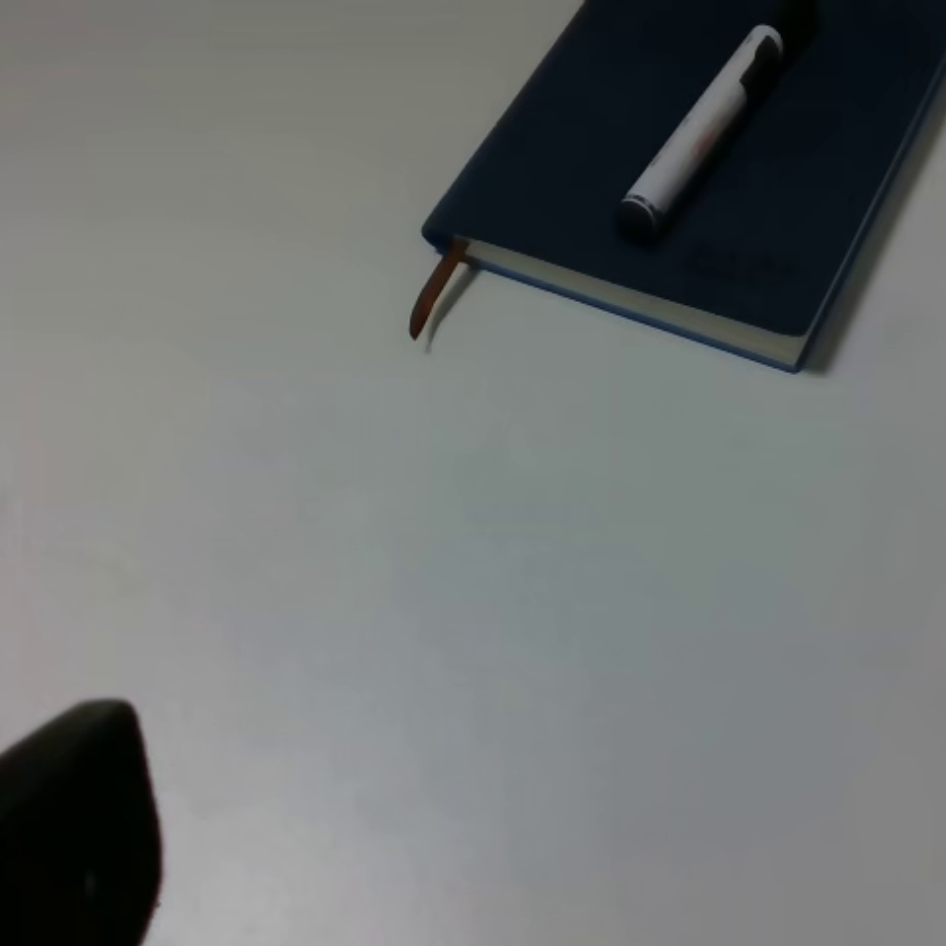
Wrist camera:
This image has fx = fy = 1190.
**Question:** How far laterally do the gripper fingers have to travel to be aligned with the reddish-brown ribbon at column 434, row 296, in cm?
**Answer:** Left: 6.2 centimetres

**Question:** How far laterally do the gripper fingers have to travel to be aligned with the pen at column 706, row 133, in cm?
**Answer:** Right: 3.7 centimetres

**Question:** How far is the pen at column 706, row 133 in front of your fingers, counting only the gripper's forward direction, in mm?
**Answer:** 350 millimetres

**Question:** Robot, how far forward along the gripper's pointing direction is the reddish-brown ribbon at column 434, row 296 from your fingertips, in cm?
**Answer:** 32.3 centimetres

